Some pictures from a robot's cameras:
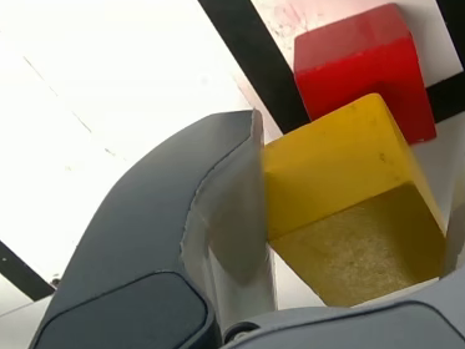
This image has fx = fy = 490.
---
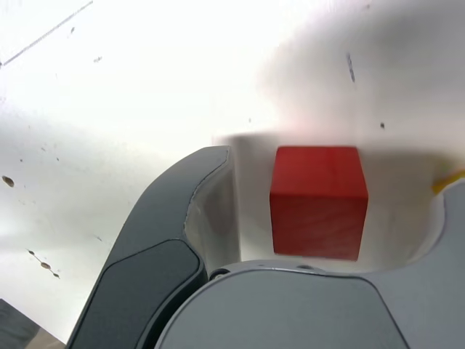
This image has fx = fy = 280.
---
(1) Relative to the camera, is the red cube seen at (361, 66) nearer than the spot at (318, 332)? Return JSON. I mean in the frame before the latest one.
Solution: {"result": false}
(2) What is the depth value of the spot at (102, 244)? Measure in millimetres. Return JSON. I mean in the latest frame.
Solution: {"result_mm": 247}
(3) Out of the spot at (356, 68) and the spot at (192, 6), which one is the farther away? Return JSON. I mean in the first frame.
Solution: {"result": "spot at (192, 6)"}
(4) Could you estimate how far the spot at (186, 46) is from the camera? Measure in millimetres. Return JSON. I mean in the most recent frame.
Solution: {"result_mm": 132}
